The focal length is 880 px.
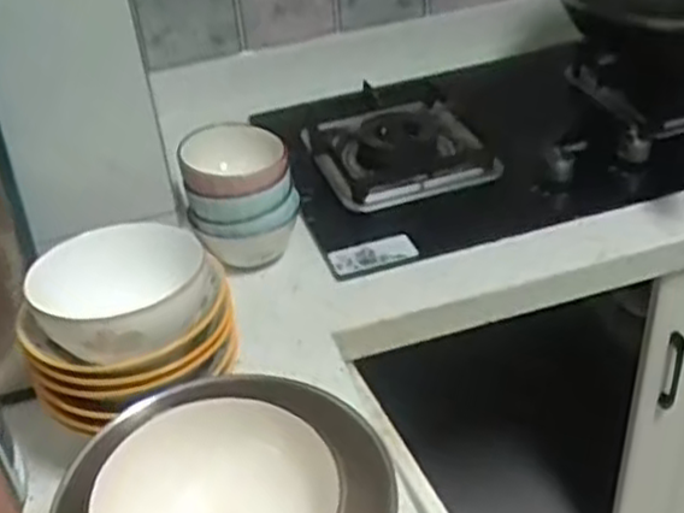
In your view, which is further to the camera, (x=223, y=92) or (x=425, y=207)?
(x=223, y=92)

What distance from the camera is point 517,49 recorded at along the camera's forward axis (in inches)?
55.07

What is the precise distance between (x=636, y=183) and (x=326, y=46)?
52.2 centimetres

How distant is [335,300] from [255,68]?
0.510 m

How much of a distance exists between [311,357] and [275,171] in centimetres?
19.8

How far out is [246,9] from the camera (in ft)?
4.391

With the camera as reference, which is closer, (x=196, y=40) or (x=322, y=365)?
(x=322, y=365)

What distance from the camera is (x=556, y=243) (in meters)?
1.005

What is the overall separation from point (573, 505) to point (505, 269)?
29.58 inches

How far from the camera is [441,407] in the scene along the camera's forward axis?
1.554m

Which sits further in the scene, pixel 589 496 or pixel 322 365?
pixel 589 496

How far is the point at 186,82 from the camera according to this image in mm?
1322

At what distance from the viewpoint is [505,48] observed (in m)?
1.393

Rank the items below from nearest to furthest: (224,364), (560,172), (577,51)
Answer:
(224,364)
(560,172)
(577,51)

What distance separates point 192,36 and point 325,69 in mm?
213

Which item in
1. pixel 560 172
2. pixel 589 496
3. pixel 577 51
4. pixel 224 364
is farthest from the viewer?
pixel 589 496

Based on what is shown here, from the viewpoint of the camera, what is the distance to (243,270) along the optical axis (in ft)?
3.198

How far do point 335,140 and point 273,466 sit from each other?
613 millimetres

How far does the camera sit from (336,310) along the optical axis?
0.962m

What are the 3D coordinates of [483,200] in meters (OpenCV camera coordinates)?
(0.178, -0.071, 1.117)

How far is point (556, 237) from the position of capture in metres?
1.014

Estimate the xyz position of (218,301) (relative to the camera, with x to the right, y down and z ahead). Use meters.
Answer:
(-0.107, 0.039, 0.758)

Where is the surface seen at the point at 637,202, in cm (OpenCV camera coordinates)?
(35.6, -6.5, 107.5)
